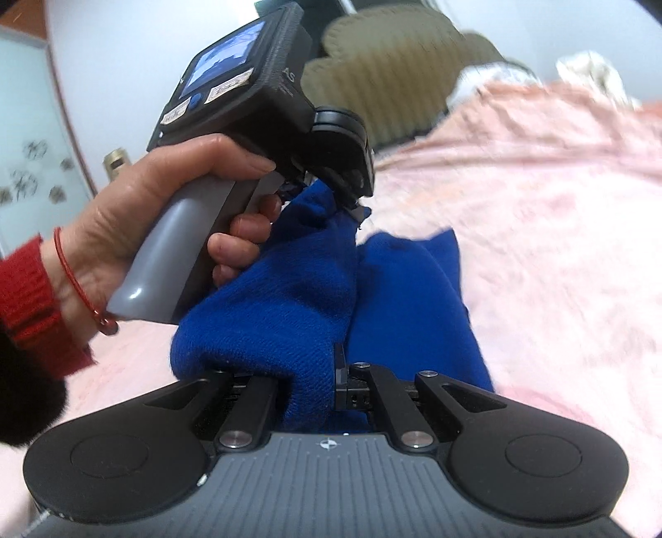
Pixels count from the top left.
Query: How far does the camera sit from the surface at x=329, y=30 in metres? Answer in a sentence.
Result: Measured from the camera, the surface at x=329, y=30 is 1.215 m away.
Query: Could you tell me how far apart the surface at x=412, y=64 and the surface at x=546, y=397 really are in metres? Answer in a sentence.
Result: A straight line from the surface at x=412, y=64 to the surface at x=546, y=397 would be 1.754 m long.
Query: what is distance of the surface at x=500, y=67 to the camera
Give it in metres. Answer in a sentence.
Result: The depth of the surface at x=500, y=67 is 0.696 m.
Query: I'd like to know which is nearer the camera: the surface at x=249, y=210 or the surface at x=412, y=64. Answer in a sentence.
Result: Of the surface at x=412, y=64 and the surface at x=249, y=210, the one nearer the lens is the surface at x=249, y=210.
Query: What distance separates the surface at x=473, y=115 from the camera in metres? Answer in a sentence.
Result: The distance between the lens and the surface at x=473, y=115 is 0.633 m.
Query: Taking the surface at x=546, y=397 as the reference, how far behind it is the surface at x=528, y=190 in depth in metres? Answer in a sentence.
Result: The front-to-back separation from the surface at x=546, y=397 back to the surface at x=528, y=190 is 0.194 m.
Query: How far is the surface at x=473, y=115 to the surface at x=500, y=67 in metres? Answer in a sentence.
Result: The distance separating the surface at x=473, y=115 and the surface at x=500, y=67 is roughly 0.326 m.
